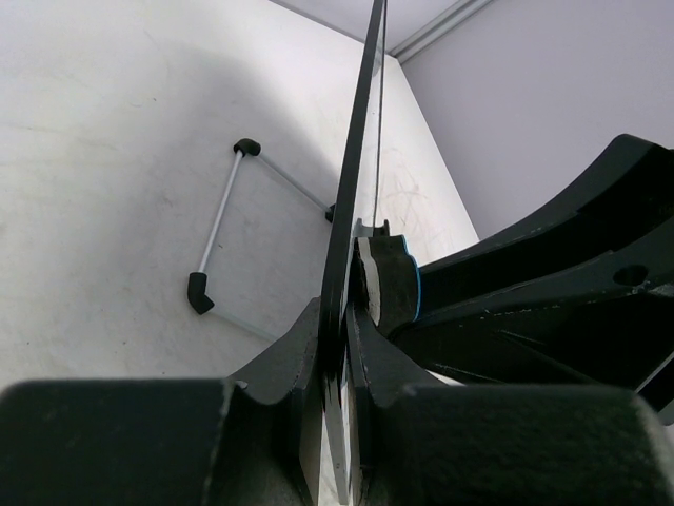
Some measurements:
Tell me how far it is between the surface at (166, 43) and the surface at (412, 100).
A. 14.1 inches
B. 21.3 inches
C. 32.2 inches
B
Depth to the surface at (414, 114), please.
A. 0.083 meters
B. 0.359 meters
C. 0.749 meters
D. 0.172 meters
C
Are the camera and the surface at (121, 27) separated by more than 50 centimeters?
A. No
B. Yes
A
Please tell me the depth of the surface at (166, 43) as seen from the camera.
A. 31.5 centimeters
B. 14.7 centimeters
A
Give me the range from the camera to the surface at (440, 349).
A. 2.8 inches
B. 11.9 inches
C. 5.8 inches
C
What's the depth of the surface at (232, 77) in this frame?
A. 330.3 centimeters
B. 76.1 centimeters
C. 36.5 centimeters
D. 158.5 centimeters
C
